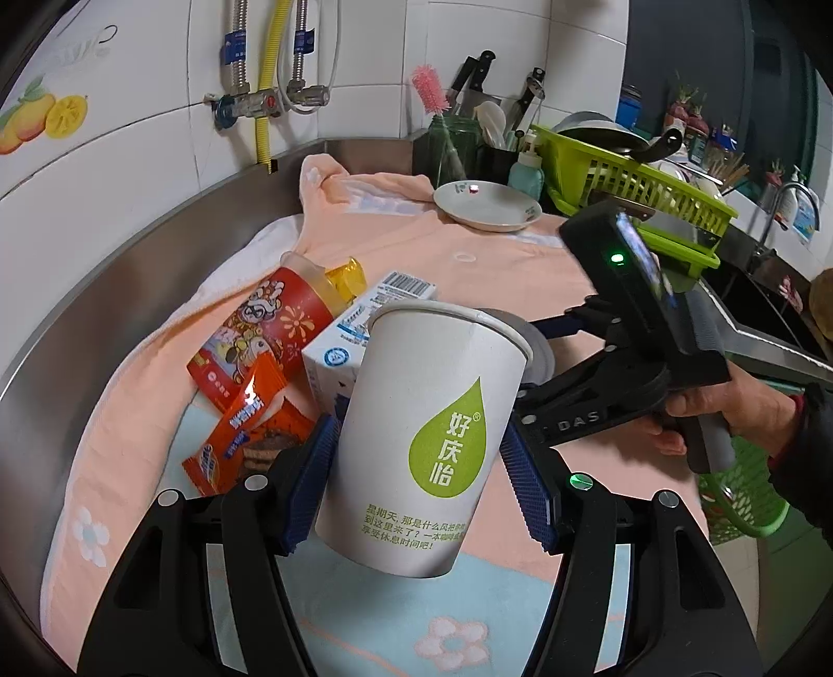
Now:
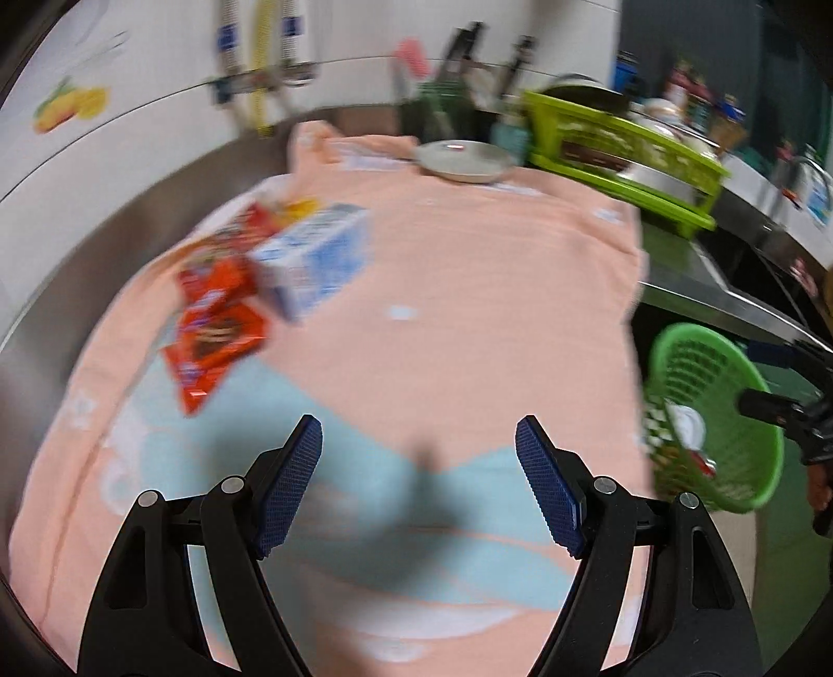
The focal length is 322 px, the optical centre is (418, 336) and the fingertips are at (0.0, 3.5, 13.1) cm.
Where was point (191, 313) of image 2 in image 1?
[228, 430]
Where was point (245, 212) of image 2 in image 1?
[271, 282]
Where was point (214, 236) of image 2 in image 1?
[235, 314]
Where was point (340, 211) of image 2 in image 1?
[406, 287]
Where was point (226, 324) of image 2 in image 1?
[272, 444]
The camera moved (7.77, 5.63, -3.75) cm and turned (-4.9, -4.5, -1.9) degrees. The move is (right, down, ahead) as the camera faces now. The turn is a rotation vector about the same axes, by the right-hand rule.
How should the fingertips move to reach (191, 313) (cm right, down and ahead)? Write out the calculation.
Match in image 1: (228, 430)
Lens distortion: too large to triangulate
Estimated depth: about 21.0 cm
Right of the camera: about -18.1 cm
Down from the camera: about -1.8 cm
From the fingertips = (right, down, depth) - fingertips = (-18.1, -1.8, 21.0) - (0.0, 3.5, 13.1) = (-18.1, -5.3, 7.9) cm
Would closing now pinch that exact spot? no
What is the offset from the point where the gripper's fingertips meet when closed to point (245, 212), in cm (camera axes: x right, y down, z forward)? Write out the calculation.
Match in image 1: (271, 282)
Lens distortion: too large to triangulate
Estimated depth: about 24.8 cm
Right of the camera: about -15.8 cm
Down from the camera: about -11.4 cm
From the fingertips = (right, down, depth) - fingertips = (-15.8, -11.4, 24.8) - (0.0, 3.5, 13.1) = (-15.8, -14.9, 11.7) cm
Would closing now pinch that exact spot? no
